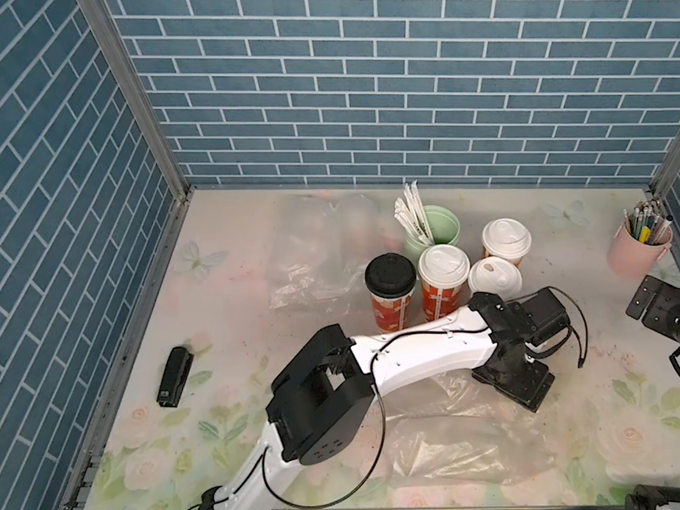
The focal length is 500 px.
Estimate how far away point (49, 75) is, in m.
0.809
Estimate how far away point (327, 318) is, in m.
1.000
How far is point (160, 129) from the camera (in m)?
1.118
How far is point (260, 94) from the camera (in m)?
1.062
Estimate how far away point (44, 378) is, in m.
0.790
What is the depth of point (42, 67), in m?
0.796
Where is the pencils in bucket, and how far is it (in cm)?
(650, 223), 96.5 cm
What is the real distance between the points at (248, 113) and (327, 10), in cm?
30.4
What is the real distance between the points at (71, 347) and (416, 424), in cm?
60.5
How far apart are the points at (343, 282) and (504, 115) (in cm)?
50.7
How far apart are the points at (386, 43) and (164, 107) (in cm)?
51.2
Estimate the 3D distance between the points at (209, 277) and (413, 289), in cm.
48.2
